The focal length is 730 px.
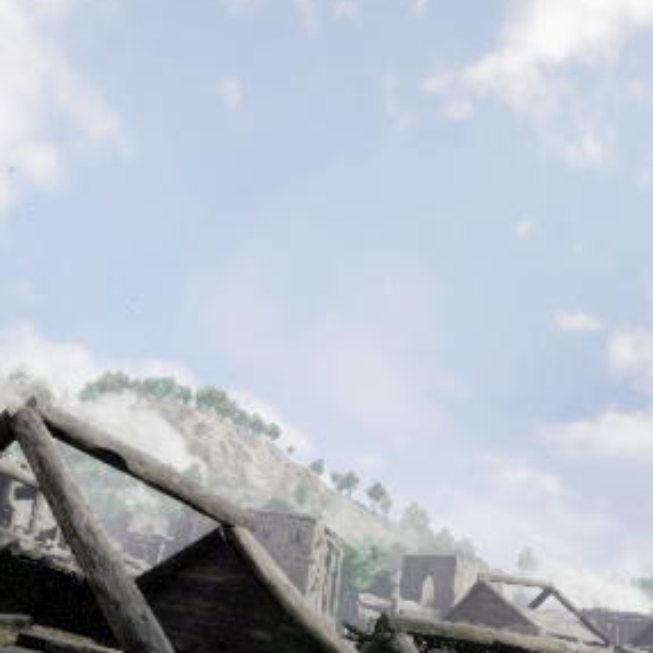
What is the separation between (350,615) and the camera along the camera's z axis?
198ft

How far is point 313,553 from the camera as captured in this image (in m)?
50.0

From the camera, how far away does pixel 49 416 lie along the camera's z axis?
10709 mm

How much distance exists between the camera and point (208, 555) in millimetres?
13425

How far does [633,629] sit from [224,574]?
67219 mm

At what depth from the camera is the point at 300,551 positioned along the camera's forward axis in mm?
50112

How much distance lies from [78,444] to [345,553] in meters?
59.1

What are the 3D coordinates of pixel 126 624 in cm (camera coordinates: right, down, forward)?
(-205, 300, 715)

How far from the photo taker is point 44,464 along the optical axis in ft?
30.4

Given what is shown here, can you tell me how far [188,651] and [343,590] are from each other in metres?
54.7

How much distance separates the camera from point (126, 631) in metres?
7.09

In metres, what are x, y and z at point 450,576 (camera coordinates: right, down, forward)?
(9.63, 20.77, 63.23)

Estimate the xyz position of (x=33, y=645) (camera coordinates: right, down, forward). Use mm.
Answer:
(-3282, 3537, 7730)

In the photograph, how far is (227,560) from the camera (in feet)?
43.1

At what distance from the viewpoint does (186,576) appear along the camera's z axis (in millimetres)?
13458

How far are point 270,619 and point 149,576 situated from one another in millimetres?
2986
